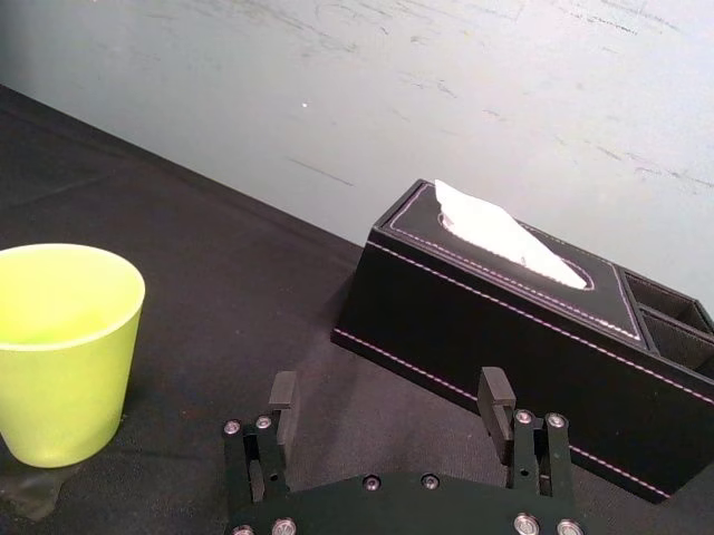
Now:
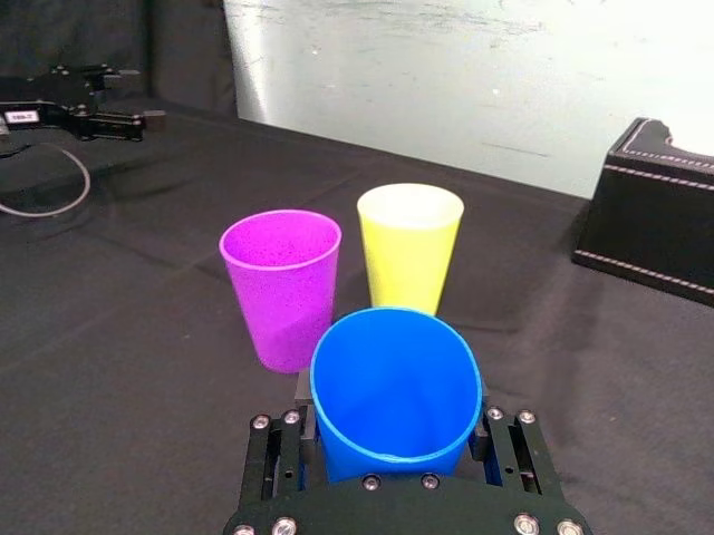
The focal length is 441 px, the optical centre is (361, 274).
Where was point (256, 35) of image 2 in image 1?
out of view
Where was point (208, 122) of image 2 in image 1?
out of view
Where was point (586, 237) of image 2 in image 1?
[345, 315]
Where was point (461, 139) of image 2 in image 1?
[265, 148]
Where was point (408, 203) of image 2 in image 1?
[70, 276]
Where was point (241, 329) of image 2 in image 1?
out of view
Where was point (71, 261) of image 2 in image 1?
out of view
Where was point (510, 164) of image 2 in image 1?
[313, 185]
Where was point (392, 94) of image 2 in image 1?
[190, 78]
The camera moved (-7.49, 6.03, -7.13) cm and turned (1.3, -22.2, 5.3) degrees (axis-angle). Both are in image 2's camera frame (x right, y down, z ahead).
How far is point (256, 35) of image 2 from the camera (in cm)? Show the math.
Match in image 1: out of view, so can't triangulate
Depth ~ 97.9 cm
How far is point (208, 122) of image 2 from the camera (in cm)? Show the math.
Match in image 1: out of view, so can't triangulate
Depth ~ 71.2 cm
